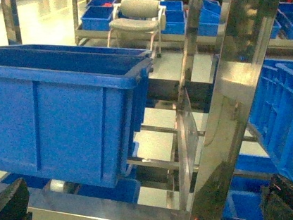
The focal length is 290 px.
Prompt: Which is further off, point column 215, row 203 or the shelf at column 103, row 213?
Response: The shelf at column 103, row 213

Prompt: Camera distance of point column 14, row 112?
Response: Approx. 0.405 m

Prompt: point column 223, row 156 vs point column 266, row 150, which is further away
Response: Point column 266, row 150

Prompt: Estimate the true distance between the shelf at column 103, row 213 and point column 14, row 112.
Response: Approx. 0.195 m

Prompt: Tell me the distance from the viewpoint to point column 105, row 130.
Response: Approx. 0.402 m

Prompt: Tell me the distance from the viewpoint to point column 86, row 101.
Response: Approx. 0.387 m

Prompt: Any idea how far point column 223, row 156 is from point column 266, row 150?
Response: Approx. 0.319 m

